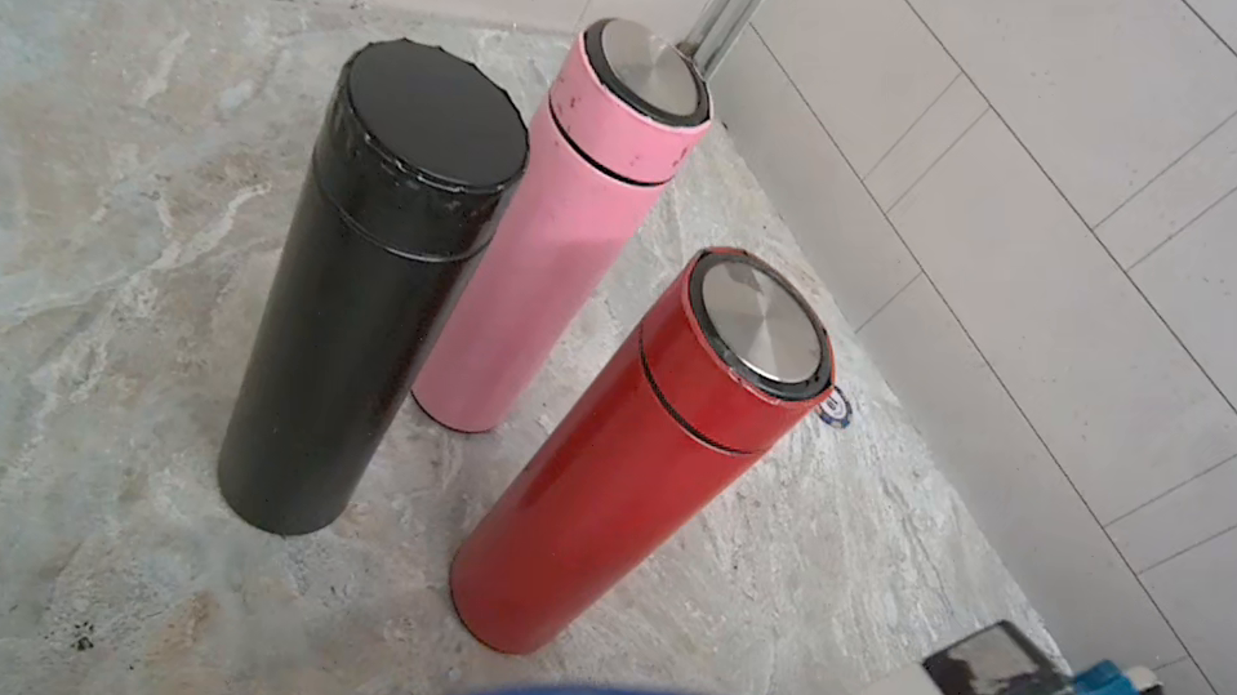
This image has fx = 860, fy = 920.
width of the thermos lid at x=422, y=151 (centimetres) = 5.6
